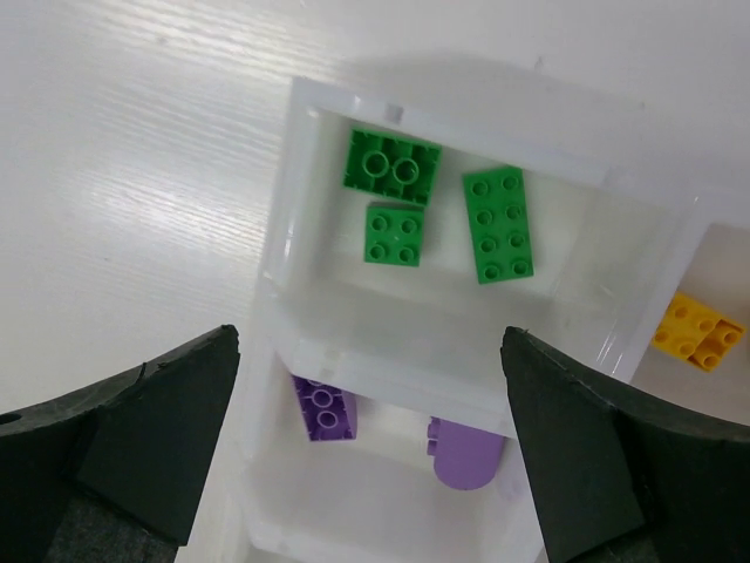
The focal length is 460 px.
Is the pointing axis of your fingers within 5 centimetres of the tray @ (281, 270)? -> no
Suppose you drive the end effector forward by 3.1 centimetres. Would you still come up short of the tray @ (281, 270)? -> yes
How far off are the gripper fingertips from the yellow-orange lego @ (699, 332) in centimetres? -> about 20.1 centimetres
